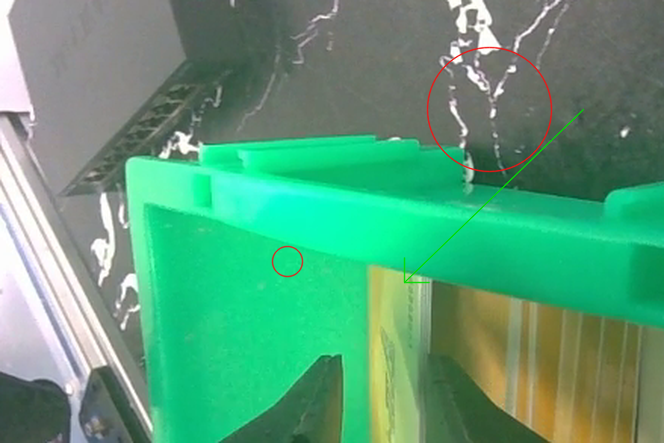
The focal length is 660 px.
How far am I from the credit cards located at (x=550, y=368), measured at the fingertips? around 1.9 in
